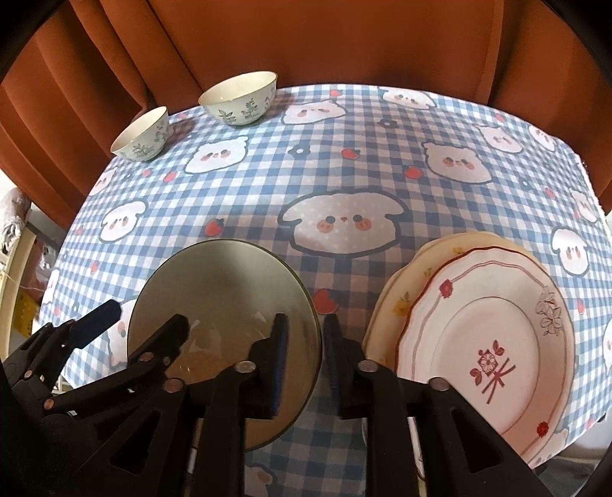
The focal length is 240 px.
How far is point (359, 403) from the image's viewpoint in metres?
0.065

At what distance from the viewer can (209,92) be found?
0.958ft

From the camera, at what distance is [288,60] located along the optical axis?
32.0 cm

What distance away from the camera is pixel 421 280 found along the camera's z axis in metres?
0.142

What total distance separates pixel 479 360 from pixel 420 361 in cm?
5.8

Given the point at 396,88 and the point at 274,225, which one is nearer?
the point at 274,225

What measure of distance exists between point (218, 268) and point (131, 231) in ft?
0.738

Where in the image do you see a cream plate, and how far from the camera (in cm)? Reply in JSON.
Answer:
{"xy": [440, 252], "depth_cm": 14.9}

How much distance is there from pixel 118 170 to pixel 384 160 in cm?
51.5

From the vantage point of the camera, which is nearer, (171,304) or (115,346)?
(171,304)

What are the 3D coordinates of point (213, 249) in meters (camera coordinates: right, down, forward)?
(-0.058, -0.008, 0.143)

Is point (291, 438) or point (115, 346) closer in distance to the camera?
point (291, 438)

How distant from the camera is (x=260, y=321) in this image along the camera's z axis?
152mm

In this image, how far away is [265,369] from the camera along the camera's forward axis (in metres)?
0.079

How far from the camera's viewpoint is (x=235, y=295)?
0.154 m

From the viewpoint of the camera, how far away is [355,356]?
0.086 m

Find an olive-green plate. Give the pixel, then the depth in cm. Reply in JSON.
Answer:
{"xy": [225, 290], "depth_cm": 15.3}

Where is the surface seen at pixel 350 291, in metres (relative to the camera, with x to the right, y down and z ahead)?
(0.038, 0.024, 0.191)

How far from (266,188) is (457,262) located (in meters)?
0.207
